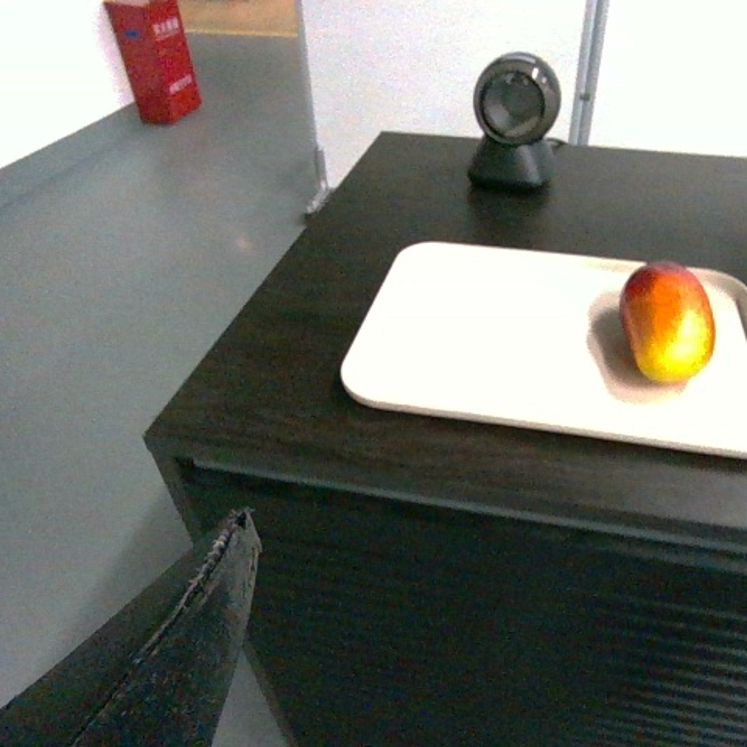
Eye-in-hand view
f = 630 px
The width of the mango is fifty-nine millimetres.
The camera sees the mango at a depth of four hundred twenty-two millimetres.
